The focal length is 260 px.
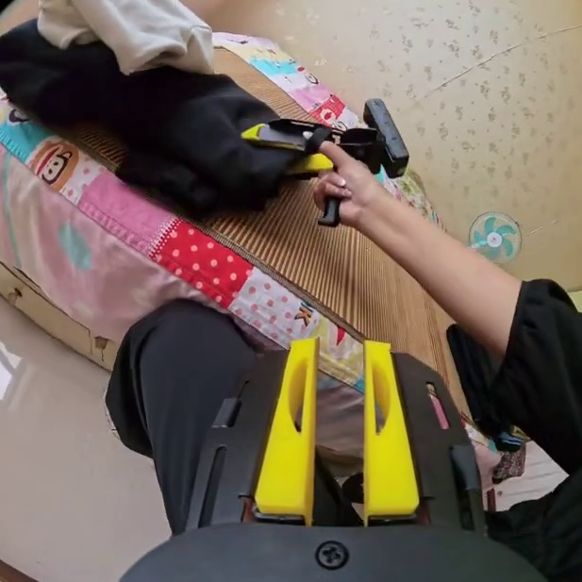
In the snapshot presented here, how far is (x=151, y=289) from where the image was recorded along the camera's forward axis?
0.386 metres

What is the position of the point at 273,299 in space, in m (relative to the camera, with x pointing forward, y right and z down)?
(0.411, -0.028, 0.013)

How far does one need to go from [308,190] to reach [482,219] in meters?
1.744

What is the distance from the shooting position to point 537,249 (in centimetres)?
178.3

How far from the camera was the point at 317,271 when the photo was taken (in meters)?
0.507

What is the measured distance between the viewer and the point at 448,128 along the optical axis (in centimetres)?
154.7

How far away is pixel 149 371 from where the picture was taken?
12.06 inches

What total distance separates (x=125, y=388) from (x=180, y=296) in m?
0.155

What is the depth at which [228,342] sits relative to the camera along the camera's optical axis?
359mm

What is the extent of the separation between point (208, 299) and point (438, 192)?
2.109m

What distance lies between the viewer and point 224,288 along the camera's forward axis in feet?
1.261

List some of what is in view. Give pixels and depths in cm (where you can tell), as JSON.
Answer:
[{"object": "bed", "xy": [67, 207]}, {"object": "bright patchwork sheet", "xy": [199, 263], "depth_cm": 37.2}, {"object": "black sleeve", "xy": [567, 357]}]

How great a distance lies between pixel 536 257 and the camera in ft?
5.998

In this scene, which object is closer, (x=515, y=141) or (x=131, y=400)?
(x=131, y=400)

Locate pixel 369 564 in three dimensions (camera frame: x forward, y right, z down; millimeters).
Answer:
(33, 13, 54)

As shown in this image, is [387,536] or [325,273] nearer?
[387,536]

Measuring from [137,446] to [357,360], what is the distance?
0.404 metres

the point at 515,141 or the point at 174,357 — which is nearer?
the point at 174,357
